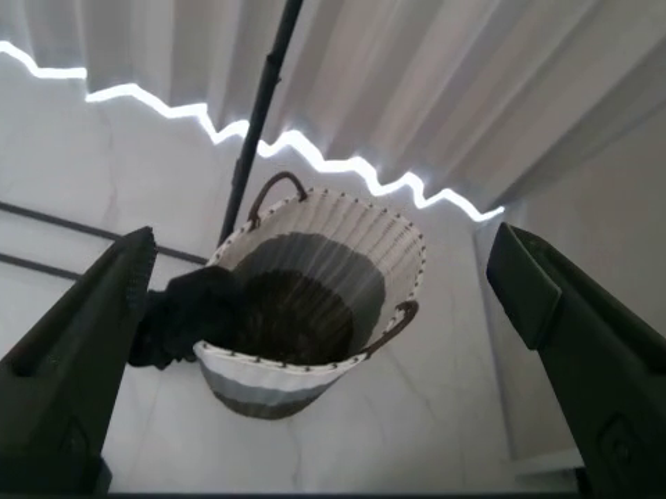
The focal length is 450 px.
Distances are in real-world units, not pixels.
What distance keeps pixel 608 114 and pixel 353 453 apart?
117.3 cm

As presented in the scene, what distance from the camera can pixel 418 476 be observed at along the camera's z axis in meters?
1.16

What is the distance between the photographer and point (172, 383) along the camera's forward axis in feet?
3.42

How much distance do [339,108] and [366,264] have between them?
66.3 centimetres

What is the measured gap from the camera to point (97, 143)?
1.29m

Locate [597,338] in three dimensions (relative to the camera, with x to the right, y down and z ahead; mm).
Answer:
(85, 29, 153)

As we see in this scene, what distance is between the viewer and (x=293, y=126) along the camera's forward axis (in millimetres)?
1564

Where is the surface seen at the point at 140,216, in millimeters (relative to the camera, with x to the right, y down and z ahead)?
(-552, -94, 1237)

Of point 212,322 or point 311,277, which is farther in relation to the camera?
point 311,277

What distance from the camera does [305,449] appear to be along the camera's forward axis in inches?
42.78

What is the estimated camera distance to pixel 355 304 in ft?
3.68

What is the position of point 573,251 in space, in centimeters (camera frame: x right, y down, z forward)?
(66.7, 0.6, 131.4)

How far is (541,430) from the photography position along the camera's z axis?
1.24 m

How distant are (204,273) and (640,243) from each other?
1063mm

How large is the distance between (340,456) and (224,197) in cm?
80.7

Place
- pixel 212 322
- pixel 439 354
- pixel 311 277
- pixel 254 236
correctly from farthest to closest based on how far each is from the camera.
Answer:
pixel 439 354
pixel 311 277
pixel 254 236
pixel 212 322

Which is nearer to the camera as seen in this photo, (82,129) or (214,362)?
(214,362)

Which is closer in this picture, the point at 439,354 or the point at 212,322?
the point at 212,322

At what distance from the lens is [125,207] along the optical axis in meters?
1.23

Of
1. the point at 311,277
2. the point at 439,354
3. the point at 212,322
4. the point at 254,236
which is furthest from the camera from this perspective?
the point at 439,354

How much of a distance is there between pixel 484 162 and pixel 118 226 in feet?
3.99

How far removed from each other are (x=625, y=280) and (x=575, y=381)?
1.19m

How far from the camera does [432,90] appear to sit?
1.39 metres
